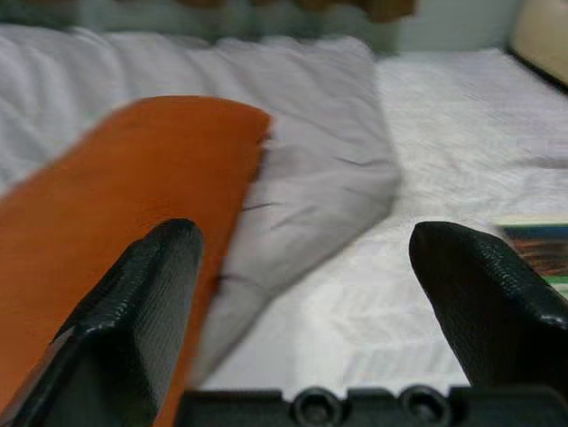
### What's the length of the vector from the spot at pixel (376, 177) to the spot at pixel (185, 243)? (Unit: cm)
40.5 centimeters.

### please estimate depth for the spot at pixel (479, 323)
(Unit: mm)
73 millimeters.

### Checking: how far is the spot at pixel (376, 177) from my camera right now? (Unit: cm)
46.5 centimeters.

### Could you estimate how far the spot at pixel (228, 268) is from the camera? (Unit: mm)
333 millimeters.

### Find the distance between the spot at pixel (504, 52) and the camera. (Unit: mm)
976 millimeters.

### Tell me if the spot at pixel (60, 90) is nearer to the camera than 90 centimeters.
Yes.

